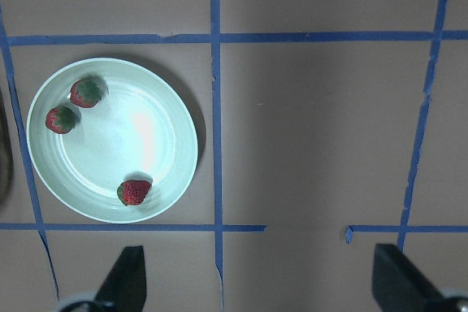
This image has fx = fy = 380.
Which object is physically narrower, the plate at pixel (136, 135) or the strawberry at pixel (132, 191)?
strawberry
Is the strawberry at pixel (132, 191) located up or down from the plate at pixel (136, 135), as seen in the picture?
down
